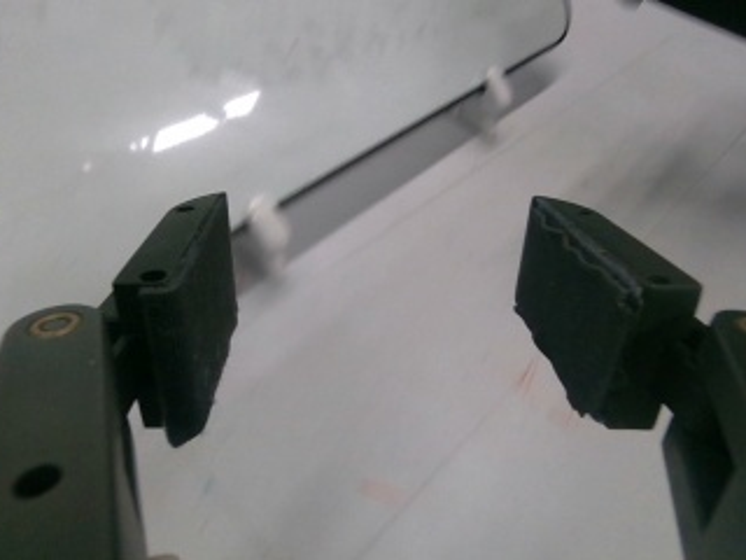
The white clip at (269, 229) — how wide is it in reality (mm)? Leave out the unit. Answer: 16
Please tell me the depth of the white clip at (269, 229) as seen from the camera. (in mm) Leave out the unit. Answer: 201
